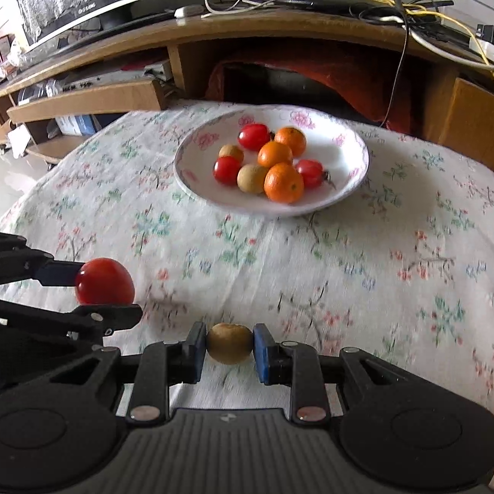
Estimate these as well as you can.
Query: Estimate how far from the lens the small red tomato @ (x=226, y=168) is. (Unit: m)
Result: 0.242 m.
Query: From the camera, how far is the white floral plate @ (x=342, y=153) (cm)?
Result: 25.0 cm.
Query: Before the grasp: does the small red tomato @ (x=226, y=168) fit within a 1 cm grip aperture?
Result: No.
